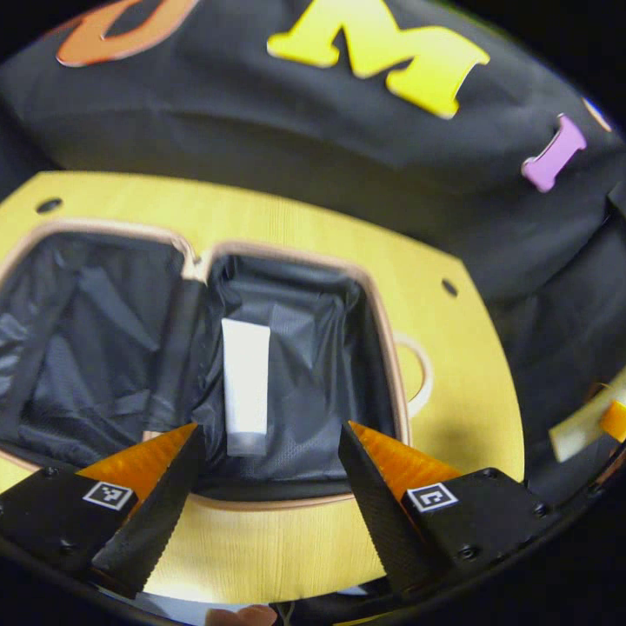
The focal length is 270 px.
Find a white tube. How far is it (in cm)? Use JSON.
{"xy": [245, 373], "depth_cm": 27.2}
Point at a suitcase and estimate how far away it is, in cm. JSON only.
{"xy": [73, 348], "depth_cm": 19.8}
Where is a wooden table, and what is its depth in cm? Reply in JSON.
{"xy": [290, 217], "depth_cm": 47.7}
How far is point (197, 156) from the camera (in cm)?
39.6
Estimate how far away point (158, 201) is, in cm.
40.1
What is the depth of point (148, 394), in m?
0.20
